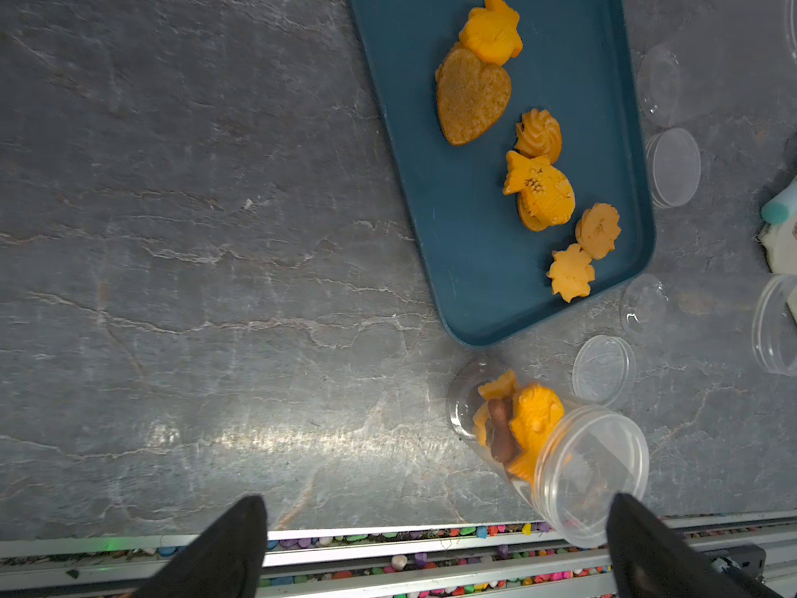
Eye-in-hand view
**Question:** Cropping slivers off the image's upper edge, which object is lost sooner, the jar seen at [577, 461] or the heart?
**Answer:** The heart.

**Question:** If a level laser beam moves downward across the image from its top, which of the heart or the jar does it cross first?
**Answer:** The heart.

